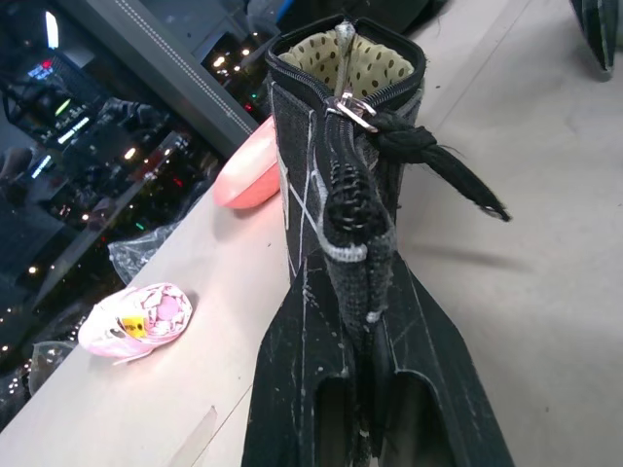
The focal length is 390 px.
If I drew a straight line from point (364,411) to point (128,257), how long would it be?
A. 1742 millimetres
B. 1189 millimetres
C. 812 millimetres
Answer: C.
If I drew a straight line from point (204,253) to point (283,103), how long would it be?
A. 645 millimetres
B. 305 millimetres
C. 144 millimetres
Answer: B.
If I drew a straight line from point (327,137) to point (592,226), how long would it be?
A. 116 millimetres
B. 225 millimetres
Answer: A.
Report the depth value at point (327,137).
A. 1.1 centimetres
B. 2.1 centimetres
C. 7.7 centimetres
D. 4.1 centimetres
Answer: C.
